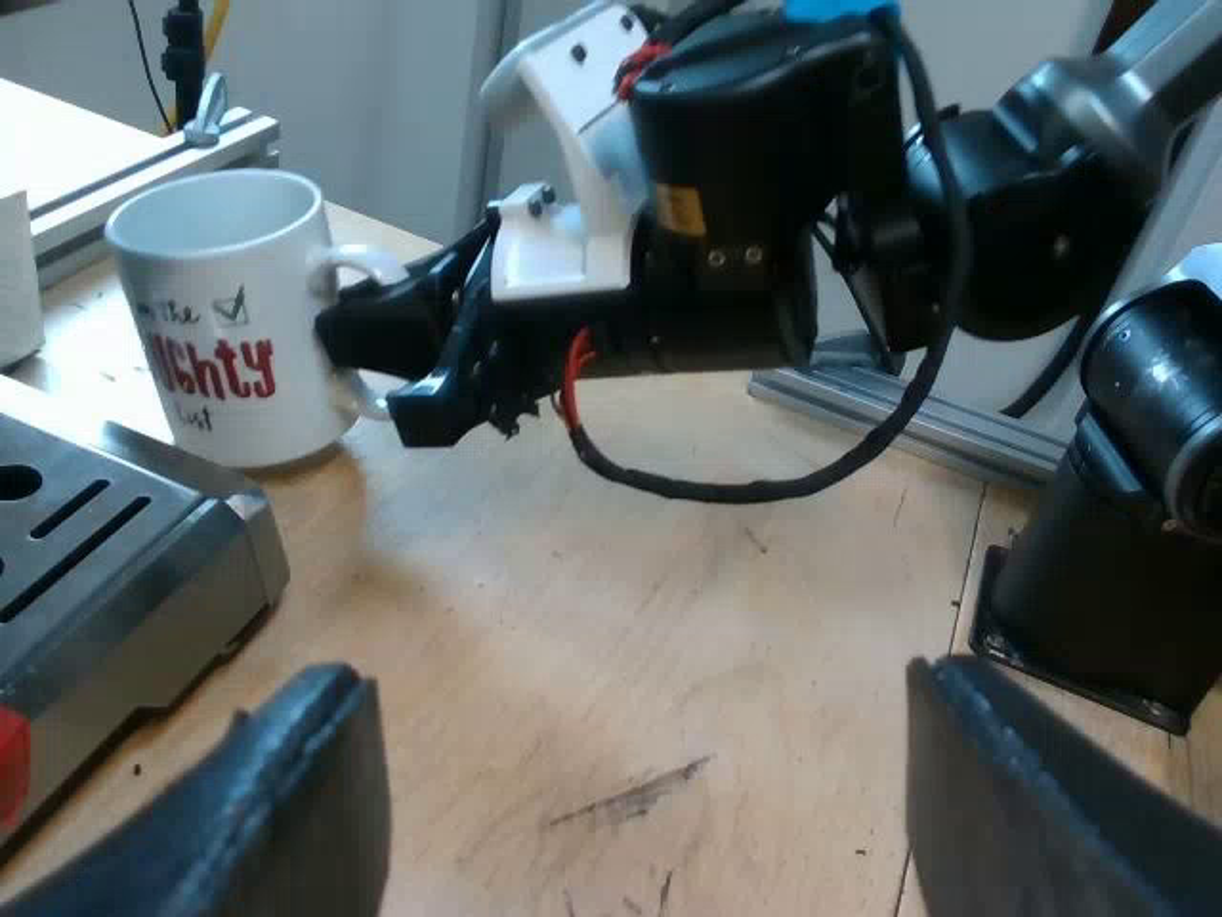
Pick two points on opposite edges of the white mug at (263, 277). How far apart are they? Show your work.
Physical span ~ 12.1 cm
Endpoints: (228, 171), (320, 448)
Span in the image = sqrt((320 - 228)**2 + (448 - 171)**2) = 292 px
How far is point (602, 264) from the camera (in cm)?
36.6
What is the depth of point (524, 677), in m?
0.433
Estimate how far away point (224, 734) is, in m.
0.387
